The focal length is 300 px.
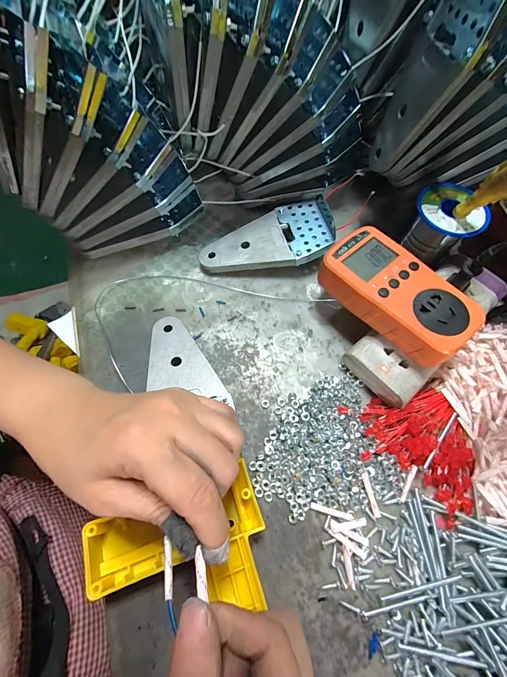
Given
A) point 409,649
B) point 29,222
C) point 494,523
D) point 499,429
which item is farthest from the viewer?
point 29,222

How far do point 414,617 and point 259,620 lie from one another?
13.8 centimetres

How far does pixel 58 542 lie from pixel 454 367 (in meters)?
0.405

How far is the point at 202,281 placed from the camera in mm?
313

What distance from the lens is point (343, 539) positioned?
218mm

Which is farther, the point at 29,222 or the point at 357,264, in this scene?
the point at 29,222

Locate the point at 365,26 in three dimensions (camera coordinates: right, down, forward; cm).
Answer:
(9.4, -26.1, 25.1)

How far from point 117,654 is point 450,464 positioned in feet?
0.870

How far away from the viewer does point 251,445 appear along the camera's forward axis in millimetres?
249

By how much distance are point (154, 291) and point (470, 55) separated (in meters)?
0.302

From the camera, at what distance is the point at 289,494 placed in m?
0.232

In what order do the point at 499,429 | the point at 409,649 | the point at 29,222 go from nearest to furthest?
1. the point at 409,649
2. the point at 499,429
3. the point at 29,222

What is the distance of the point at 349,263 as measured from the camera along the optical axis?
0.254 m

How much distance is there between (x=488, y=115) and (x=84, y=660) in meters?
0.561

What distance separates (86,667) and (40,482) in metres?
0.167

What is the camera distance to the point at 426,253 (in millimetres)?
313

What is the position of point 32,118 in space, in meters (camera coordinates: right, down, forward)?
(-0.147, -0.146, 0.199)

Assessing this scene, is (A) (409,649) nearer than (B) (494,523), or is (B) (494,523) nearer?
(A) (409,649)

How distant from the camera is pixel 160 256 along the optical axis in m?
0.324

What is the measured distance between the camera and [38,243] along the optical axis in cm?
122.8

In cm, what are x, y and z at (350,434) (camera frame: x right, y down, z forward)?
(7.9, 7.9, 24.6)

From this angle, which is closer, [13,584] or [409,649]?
[409,649]

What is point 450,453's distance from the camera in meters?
0.231
